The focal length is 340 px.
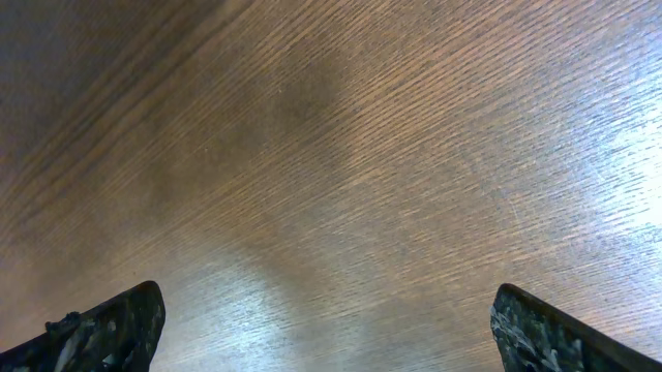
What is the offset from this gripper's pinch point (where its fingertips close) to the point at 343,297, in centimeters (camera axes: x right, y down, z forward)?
(1.0, 3.8, 12.2)

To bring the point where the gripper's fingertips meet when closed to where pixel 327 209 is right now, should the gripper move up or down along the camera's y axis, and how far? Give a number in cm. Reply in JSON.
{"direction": "up", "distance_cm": 2.1}

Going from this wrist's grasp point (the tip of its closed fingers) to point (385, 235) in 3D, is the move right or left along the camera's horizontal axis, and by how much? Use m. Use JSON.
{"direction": "right", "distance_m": 0.033}

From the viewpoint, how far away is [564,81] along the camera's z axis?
0.14 m

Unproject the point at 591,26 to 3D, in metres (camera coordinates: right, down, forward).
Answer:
(0.102, -0.061, 0.129)

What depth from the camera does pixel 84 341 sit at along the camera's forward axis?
0.07 m

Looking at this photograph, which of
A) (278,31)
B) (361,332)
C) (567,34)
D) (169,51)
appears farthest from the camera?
(361,332)

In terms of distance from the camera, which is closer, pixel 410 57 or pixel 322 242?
pixel 410 57

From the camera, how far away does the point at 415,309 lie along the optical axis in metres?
0.20

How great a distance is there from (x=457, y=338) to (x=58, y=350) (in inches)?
7.97

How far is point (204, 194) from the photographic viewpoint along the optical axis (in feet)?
0.72

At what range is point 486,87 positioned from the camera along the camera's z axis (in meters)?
0.15

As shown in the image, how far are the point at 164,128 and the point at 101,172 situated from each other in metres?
0.07

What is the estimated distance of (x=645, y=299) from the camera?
0.16 meters

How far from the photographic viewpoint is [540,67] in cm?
13.9

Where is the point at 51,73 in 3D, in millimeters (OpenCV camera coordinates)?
(-181, -73, 218)

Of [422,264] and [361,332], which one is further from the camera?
[361,332]

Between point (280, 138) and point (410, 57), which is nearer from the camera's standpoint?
point (410, 57)

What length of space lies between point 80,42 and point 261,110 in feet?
0.41

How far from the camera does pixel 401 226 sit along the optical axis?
7.31 inches

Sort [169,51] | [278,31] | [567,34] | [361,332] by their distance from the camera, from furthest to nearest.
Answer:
[361,332] > [169,51] > [278,31] > [567,34]

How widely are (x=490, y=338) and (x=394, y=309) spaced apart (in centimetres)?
5.8

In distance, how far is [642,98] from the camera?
133 millimetres

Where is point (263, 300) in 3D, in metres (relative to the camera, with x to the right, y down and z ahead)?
(-0.046, 0.083, 0.240)

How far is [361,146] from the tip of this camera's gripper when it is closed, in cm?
9.9

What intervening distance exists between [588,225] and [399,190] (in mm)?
89

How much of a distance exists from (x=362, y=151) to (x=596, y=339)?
125 mm
